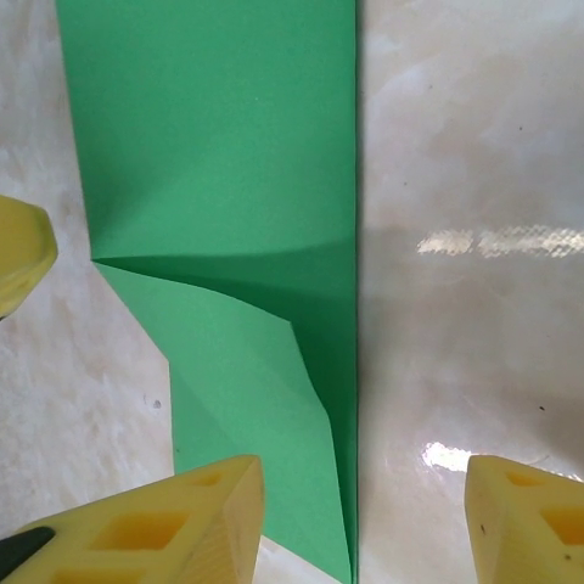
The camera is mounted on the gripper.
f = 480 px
approach-axis distance from the gripper tips to the green sheet seen at column 212, row 106 ... 9 centimeters.
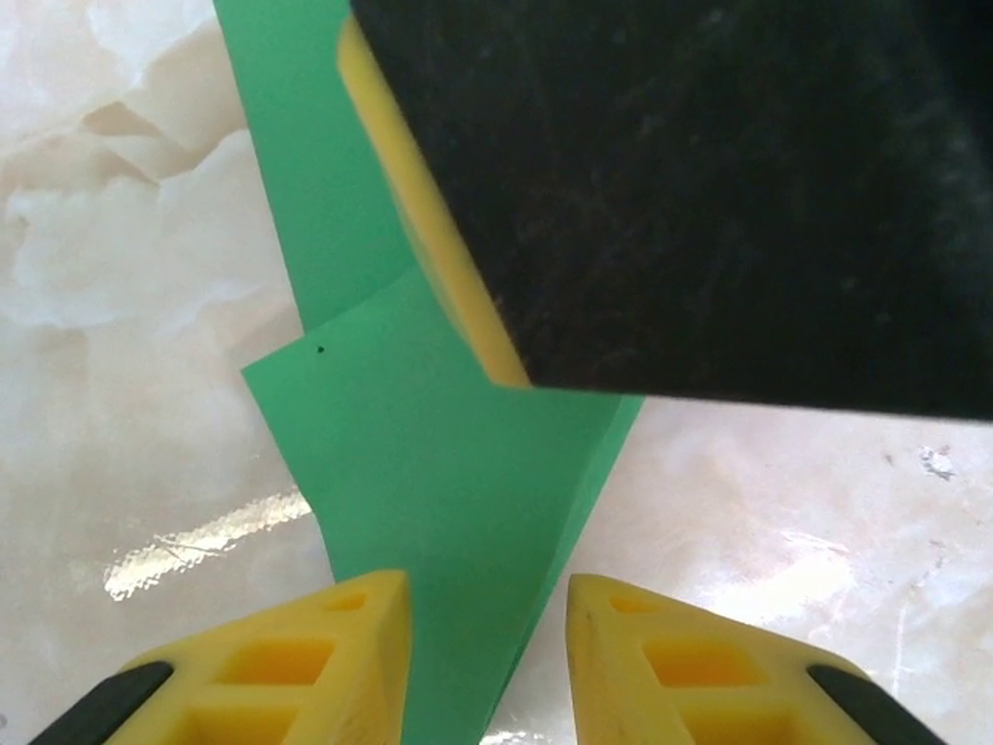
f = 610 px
approach-axis distance from the gripper tips to the paper seen at column 439, row 474 ... 3 centimeters.
